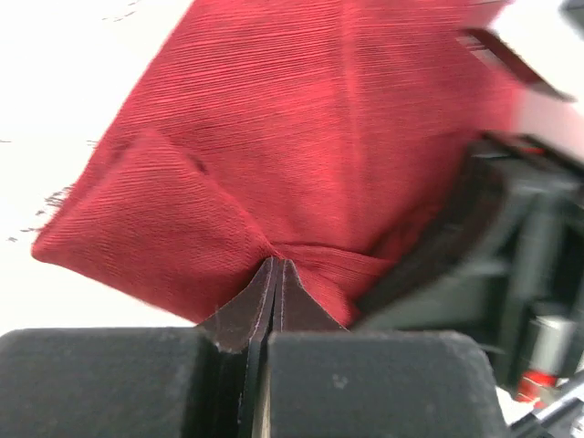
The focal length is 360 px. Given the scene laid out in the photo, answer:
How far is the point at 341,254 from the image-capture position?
170 millimetres

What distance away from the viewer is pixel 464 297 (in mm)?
142

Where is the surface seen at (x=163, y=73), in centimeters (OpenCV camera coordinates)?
(-4.5, -5.1, 12.2)

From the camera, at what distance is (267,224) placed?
0.153 metres

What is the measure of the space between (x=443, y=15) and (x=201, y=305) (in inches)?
6.71

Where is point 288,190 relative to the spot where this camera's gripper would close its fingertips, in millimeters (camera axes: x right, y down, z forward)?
(4, -33, 4)

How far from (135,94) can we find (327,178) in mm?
83

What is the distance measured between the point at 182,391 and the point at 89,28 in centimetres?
12.1

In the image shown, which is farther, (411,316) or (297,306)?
(411,316)

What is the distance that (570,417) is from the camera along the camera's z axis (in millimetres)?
425

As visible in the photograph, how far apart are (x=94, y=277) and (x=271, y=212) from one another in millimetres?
71

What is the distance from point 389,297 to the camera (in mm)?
160

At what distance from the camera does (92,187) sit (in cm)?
11.9

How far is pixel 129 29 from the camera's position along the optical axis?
0.379ft

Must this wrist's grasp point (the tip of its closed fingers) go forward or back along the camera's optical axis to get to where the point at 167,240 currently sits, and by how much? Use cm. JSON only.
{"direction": "back", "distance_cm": 2.0}

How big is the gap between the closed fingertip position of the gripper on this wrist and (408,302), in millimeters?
56

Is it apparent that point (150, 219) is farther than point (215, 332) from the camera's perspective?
Yes

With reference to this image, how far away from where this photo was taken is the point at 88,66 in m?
0.114

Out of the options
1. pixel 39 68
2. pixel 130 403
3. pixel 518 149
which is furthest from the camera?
pixel 518 149

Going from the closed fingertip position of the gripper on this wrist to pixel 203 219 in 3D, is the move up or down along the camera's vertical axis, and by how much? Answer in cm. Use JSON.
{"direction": "up", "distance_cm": 2.0}

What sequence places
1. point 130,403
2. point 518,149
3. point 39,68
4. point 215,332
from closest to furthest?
point 130,403
point 215,332
point 39,68
point 518,149

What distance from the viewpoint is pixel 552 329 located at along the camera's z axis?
0.418 feet

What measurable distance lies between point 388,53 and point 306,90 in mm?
46

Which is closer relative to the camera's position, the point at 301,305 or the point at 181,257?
the point at 301,305

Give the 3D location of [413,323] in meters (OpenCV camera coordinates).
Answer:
(0.052, 0.044, 0.157)

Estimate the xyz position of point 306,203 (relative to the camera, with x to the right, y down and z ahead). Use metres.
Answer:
(0.005, -0.009, 0.158)
